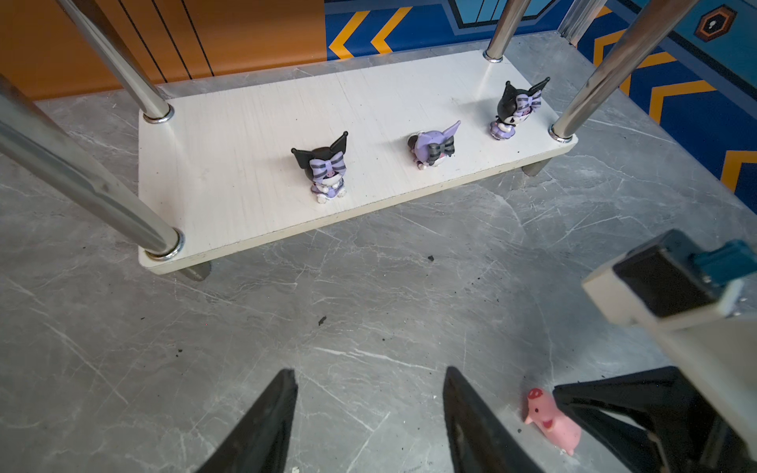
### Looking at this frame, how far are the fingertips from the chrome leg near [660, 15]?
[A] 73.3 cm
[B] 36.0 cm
B

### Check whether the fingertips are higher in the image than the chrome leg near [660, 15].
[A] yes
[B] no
B

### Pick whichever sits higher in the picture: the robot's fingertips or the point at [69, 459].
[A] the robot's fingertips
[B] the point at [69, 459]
A

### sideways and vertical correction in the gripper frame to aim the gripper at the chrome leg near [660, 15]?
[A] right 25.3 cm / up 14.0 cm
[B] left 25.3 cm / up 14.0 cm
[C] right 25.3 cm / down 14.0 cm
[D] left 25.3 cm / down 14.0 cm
A

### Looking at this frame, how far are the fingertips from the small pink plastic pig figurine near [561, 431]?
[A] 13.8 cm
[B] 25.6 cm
B

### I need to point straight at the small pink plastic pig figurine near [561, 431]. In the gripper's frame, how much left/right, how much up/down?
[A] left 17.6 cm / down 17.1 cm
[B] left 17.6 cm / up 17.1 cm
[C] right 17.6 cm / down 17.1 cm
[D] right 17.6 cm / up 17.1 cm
C

